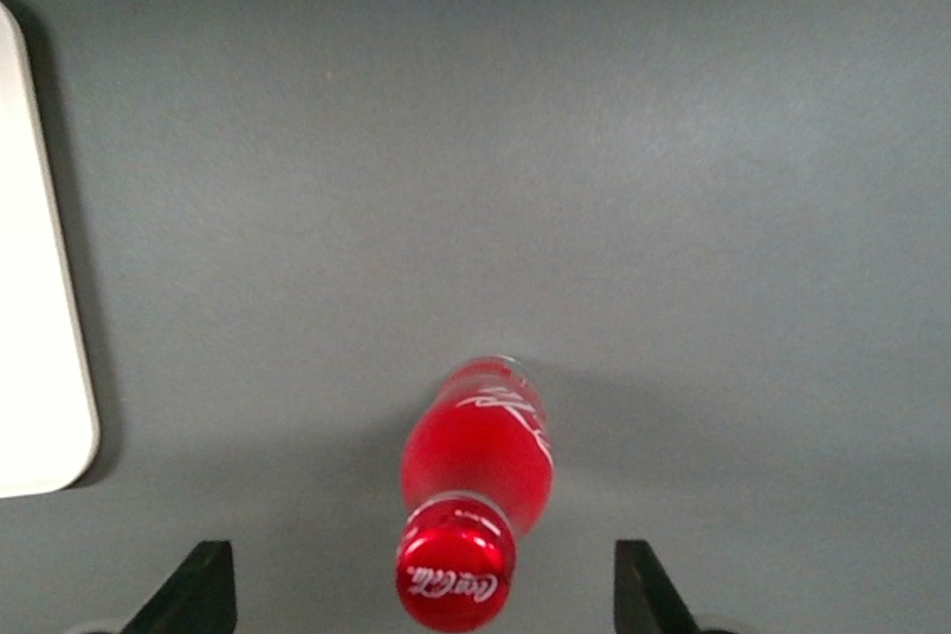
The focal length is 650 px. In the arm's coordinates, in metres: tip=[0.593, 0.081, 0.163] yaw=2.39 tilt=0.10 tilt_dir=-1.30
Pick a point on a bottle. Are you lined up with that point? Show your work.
Bottle: at (478, 473)
Spot straight below the gripper: (417, 553)
Offset right in the picture ≈ 0.014 m
Offset up in the picture ≈ 0.013 m
Picture right, in the arm's axes = (cos(yaw), sin(yaw)) = (cos(2.39), sin(2.39)) = (-0.731, 0.683)
Picture up, in the arm's axes = (-sin(yaw), cos(yaw)) = (-0.683, -0.731)
Move = offset right * picture right + offset up * picture up = 0.014 * (-0.731, 0.683) + 0.013 * (-0.683, -0.731) = (-0.019, 0.000) m
New position = tip + move = (0.593, 0.081) + (-0.019, 0.000) = (0.574, 0.081) m
Distance to move = sqrt((-0.019)^2 + 0.000^2) = 0.019 m
Lined up (within 0.02 m)? 0.019 < 0.02, so yes
